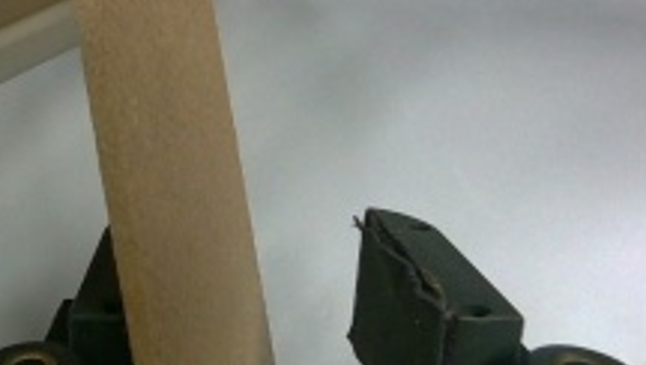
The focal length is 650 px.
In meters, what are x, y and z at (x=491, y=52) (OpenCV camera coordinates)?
(0.053, -0.041, 0.226)

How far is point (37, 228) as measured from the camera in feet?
0.526

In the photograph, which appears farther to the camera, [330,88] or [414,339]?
[330,88]

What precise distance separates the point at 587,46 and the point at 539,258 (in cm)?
8.7

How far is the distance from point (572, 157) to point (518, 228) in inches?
1.30

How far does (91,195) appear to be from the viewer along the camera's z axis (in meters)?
0.169

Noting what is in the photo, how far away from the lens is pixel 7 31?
0.172 m

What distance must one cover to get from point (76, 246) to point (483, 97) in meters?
0.130

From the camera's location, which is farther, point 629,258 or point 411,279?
point 629,258

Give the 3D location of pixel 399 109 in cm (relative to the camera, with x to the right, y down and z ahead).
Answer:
(2.2, -2.2, 20.5)

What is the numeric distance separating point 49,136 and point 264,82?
0.067 m

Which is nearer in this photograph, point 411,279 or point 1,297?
point 411,279

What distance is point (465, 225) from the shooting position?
0.185 metres

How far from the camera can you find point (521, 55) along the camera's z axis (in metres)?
0.226

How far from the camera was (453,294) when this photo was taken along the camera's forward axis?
7.8cm

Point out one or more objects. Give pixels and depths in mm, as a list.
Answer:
- white table sheet (620, 76): 228 mm

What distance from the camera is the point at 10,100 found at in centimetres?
18.2

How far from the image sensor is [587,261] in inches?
7.27
